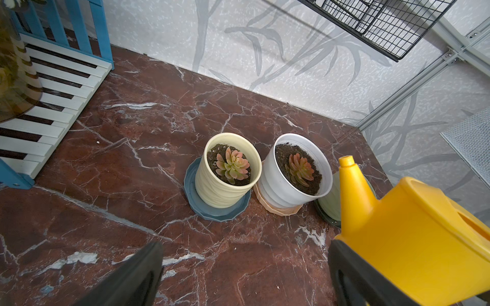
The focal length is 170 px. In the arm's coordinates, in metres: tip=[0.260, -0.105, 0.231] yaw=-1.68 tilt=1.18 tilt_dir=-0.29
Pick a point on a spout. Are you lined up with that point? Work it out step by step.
Spout: pixel (358, 199)
Where the gripper would land if lowered vertically: (182, 280)
Error right in the image ≈ 0.156 m
Error up in the image ≈ 0.065 m
Image right, in the arm's axes = (cos(yaw), sin(yaw)) = (cos(-1.68), sin(-1.68)) = (-0.109, -0.994)
Image up, in the arm's axes = (-sin(yaw), cos(yaw)) = (0.994, -0.109)
Move = error right × image right + error up × image up = 0.156 × (-0.109, -0.994) + 0.065 × (0.994, -0.109) = (0.048, -0.162) m
Target = tip + move = (0.260, -0.105) + (0.048, -0.162) = (0.308, -0.267) m
Distance to move = √(0.048² + (-0.162)²) = 0.169 m
Lined up (within 0.02 m)? 0.169 ≥ 0.02, so no
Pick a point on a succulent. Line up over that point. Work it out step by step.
Succulent: pixel (300, 170)
Where the gripper would land if lowered vertically: (182, 280)
Error right in the image ≈ 0.170 m
Error up in the image ≈ 0.163 m
Image right, in the arm's axes = (cos(yaw), sin(yaw)) = (cos(-1.68), sin(-1.68)) = (-0.109, -0.994)
Image up, in the arm's axes = (-sin(yaw), cos(yaw)) = (0.994, -0.109)
Move = error right × image right + error up × image up = 0.170 × (-0.109, -0.994) + 0.163 × (0.994, -0.109) = (0.143, -0.187) m
Target = tip + move = (0.260, -0.105) + (0.143, -0.187) = (0.403, -0.292) m
Distance to move = √(0.143² + (-0.187)²) = 0.235 m
Already lined up (within 0.02 m)? 0.235 ≥ 0.02, so no
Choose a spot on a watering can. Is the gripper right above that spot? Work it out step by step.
Watering can: pixel (414, 237)
Where the gripper would land if lowered vertically: (182, 280)
Error right in the image ≈ 0.161 m
Error up in the image ≈ 0.020 m
Image right, in the arm's axes = (cos(yaw), sin(yaw)) = (cos(-1.68), sin(-1.68)) = (-0.109, -0.994)
Image up, in the arm's axes = (-sin(yaw), cos(yaw)) = (0.994, -0.109)
Move = error right × image right + error up × image up = 0.161 × (-0.109, -0.994) + 0.020 × (0.994, -0.109) = (0.002, -0.162) m
Target = tip + move = (0.260, -0.105) + (0.002, -0.162) = (0.262, -0.267) m
Distance to move = √(0.002² + (-0.162)²) = 0.162 m
Lined up (within 0.02 m)? 0.162 ≥ 0.02, so no
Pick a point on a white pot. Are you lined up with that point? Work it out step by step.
White pot: pixel (220, 194)
Where the gripper would land if lowered vertically: (182, 280)
Error right in the image ≈ 0.026 m
Error up in the image ≈ 0.103 m
Image right, in the arm's axes = (cos(yaw), sin(yaw)) = (cos(-1.68), sin(-1.68)) = (-0.109, -0.994)
Image up, in the arm's axes = (-sin(yaw), cos(yaw)) = (0.994, -0.109)
Move = error right × image right + error up × image up = 0.026 × (-0.109, -0.994) + 0.103 × (0.994, -0.109) = (0.100, -0.037) m
Target = tip + move = (0.260, -0.105) + (0.100, -0.037) = (0.360, -0.142) m
Distance to move = √(0.100² + (-0.037)²) = 0.107 m
Lined up (within 0.02 m)? 0.107 ≥ 0.02, so no
